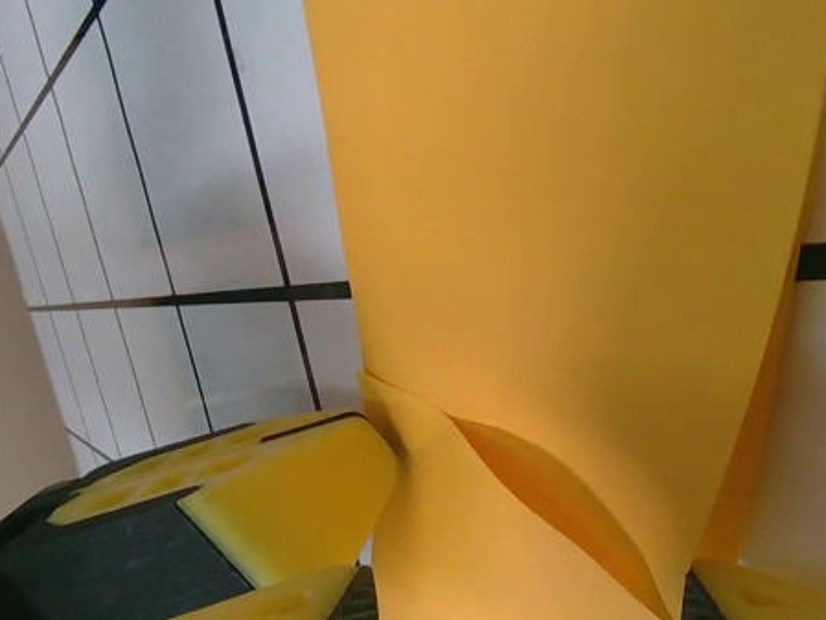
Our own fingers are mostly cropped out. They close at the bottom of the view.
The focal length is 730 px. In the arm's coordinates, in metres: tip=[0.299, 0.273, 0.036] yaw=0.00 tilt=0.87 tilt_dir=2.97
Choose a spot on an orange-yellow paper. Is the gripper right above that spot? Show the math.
Orange-yellow paper: at (573, 70)
Where the gripper would land: (636, 531)
Offset right in the image ≈ -0.011 m
Offset up in the image ≈ 0.064 m
Image right, in the arm's axes = (cos(yaw), sin(yaw)) = (cos(0.00), sin(0.00)) = (1.000, 0.000)
Image up, in the arm's axes = (-sin(yaw), cos(yaw)) = (0.000, 1.000)
Move = offset right × image right + offset up × image up = -0.011 × (1.000, 0.000) + 0.064 × (0.000, 1.000) = (-0.011, 0.064) m
Goal = tip + move = (0.299, 0.273) + (-0.011, 0.064) = (0.288, 0.337) m
Length of the move = √((-0.011)² + 0.064²) = 0.065 m
Lined up (within 0.02 m)? 0.065 ≥ 0.02, so no
